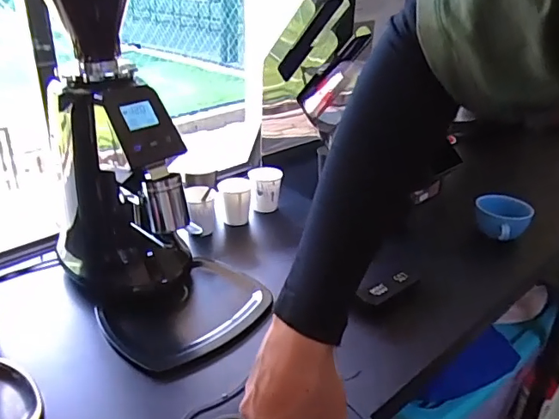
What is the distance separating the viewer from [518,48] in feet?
0.952

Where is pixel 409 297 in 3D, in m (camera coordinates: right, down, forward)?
(0.197, 0.135, 0.783)

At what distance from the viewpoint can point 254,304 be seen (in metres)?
0.749

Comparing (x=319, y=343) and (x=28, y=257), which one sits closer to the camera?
(x=319, y=343)

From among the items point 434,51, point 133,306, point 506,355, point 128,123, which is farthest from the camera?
point 506,355

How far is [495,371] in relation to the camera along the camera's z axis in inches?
50.78

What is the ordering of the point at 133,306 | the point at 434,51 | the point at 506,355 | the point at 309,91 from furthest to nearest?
the point at 506,355 > the point at 309,91 > the point at 133,306 > the point at 434,51

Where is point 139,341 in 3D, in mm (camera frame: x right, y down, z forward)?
(-220, 207, 763)

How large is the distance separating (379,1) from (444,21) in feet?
4.171

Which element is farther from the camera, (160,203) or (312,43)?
(312,43)

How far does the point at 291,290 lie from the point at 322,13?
81.5 cm

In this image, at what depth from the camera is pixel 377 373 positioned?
0.652m

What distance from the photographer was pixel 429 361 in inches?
27.02

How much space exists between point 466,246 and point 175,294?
54.2cm

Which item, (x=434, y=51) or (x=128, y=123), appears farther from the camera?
(x=128, y=123)

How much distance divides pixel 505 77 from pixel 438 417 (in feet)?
3.496

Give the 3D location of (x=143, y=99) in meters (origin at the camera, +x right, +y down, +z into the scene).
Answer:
(-0.190, -0.154, 0.674)

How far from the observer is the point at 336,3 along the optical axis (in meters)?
1.047

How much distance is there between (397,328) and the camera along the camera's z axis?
71.1 cm

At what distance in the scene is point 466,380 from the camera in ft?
4.107

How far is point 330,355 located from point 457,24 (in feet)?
0.807

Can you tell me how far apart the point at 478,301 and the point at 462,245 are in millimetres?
160

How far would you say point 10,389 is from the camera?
58.8cm
